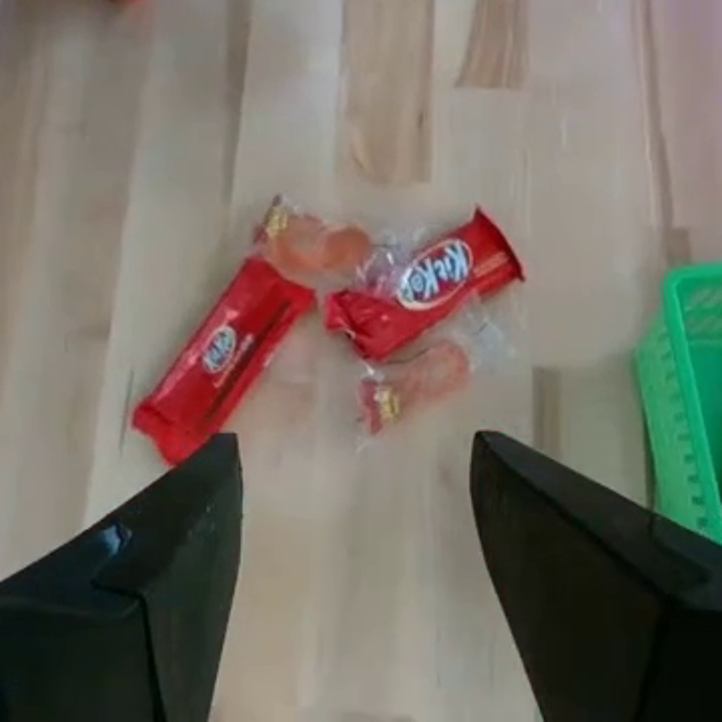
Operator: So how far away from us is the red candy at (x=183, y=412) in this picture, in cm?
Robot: It's 26 cm away.
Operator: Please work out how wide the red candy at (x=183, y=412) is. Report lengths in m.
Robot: My estimate is 0.03 m.
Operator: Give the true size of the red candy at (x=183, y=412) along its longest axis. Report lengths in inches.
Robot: close to 3 in
